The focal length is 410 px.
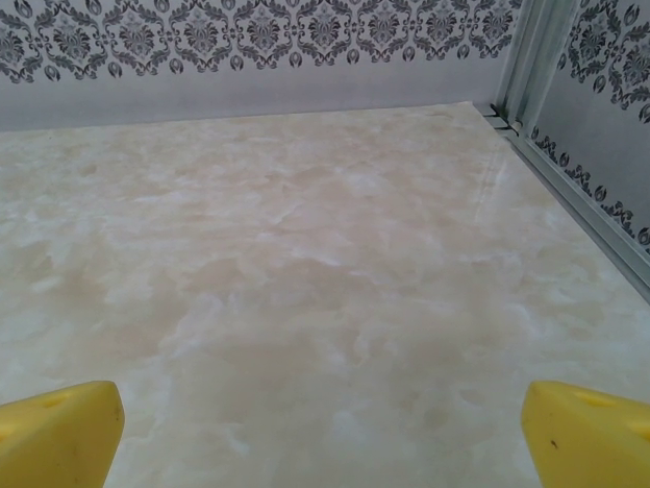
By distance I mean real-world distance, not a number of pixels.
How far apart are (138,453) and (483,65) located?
421 millimetres

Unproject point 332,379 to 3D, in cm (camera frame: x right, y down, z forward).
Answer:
(0.4, 6.6, 19.8)

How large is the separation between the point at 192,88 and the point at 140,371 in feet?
0.947

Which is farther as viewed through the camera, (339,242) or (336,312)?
(339,242)

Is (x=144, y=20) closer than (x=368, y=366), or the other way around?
(x=368, y=366)

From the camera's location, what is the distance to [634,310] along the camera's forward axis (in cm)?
23.5

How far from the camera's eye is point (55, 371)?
19.6cm

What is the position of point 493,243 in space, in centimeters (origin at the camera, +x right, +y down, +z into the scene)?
(11.2, 0.0, 27.2)

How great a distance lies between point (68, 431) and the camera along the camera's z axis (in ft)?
0.244

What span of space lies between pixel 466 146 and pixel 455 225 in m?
0.113

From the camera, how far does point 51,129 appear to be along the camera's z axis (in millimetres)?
363

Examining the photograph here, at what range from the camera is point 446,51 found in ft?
1.280

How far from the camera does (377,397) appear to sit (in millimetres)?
192

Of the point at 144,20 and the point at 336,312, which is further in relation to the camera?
the point at 144,20

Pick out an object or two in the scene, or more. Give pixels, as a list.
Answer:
- metal rail [573,200]

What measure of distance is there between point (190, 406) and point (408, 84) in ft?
1.145

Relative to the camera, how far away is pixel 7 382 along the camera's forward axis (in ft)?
0.628

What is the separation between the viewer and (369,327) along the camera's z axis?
221mm
